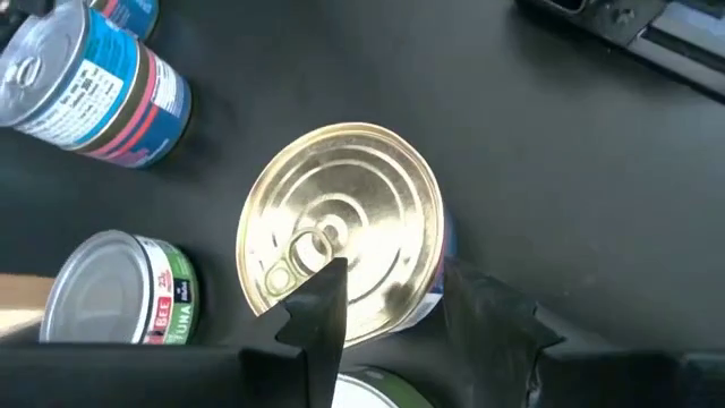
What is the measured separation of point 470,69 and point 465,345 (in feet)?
0.463

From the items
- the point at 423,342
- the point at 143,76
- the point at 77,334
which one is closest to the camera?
the point at 423,342

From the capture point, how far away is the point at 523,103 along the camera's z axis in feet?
0.553

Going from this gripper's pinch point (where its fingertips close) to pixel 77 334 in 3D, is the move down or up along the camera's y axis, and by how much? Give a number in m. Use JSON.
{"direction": "down", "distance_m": 0.048}

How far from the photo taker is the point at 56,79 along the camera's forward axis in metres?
0.197

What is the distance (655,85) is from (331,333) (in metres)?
0.167

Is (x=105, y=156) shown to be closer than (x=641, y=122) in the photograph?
No

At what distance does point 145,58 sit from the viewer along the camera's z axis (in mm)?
226

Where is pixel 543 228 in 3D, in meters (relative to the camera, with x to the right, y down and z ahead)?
(0.073, 0.009, 0.151)

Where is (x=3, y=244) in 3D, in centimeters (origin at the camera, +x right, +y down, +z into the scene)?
(-31.0, 3.2, 31.1)

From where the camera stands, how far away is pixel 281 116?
0.226 m

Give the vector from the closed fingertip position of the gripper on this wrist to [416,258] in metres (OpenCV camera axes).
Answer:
(0.007, -0.002, 0.012)

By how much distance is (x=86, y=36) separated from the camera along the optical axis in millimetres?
200

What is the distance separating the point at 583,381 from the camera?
0.052 m

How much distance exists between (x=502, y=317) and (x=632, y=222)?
100mm

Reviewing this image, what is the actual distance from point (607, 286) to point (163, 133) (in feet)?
0.863

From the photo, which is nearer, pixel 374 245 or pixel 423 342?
pixel 374 245

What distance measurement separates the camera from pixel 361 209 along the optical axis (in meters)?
0.135

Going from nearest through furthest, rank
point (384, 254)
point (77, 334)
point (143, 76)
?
point (384, 254), point (77, 334), point (143, 76)

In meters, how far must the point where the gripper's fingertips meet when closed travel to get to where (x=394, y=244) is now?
0.018

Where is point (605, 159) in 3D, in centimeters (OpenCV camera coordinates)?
(9.8, -1.9, 14.9)

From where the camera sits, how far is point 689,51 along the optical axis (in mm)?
145

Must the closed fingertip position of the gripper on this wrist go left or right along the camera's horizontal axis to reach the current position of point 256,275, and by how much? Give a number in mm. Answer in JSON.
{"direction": "left", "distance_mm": 53}

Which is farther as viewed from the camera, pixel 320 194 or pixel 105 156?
pixel 105 156

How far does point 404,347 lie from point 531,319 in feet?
0.331

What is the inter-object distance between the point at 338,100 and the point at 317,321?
0.169 meters

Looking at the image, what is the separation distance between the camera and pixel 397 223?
0.128 meters
